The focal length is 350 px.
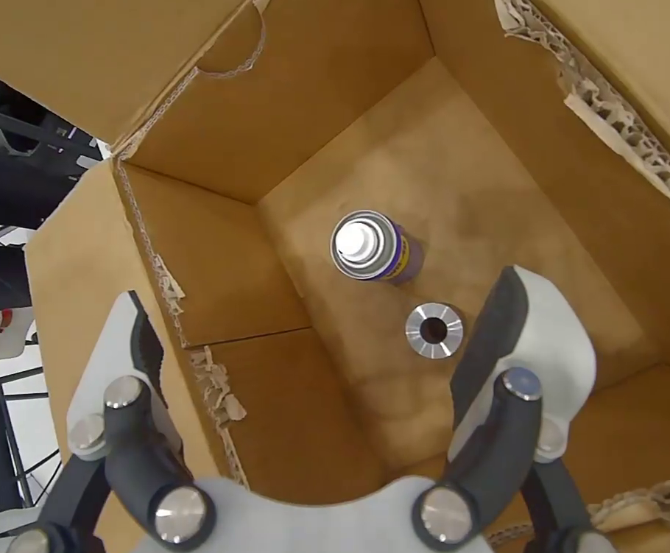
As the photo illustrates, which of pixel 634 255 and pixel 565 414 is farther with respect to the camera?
pixel 634 255

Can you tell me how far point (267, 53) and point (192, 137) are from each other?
84 millimetres

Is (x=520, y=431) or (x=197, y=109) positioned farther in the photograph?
(x=197, y=109)

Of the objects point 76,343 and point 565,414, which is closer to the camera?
point 565,414

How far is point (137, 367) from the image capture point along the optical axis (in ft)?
0.29

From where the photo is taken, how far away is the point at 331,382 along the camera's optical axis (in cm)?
31.4

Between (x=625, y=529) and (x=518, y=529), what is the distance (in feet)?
0.14

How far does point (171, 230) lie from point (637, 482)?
0.28m

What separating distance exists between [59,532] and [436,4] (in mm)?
279

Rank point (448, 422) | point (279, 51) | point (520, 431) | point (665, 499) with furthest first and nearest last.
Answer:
point (448, 422) → point (279, 51) → point (665, 499) → point (520, 431)

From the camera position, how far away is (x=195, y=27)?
0.645 ft

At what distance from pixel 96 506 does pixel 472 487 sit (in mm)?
76

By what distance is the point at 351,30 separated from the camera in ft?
0.77

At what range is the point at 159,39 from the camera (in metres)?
0.20

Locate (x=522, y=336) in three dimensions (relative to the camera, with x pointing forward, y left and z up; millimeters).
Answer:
(80, -42, -14)

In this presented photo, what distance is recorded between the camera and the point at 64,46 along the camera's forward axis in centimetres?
18.2

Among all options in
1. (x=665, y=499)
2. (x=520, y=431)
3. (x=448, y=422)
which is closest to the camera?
(x=520, y=431)

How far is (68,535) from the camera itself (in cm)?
6.6

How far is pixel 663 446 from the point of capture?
5.95 inches

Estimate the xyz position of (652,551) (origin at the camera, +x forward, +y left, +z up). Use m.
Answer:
(0.112, -0.104, -0.091)

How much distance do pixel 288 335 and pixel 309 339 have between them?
0.087 feet

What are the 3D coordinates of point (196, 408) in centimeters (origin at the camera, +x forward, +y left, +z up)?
(19.7, 7.4, -7.2)

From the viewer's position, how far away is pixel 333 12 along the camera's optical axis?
21.4 cm
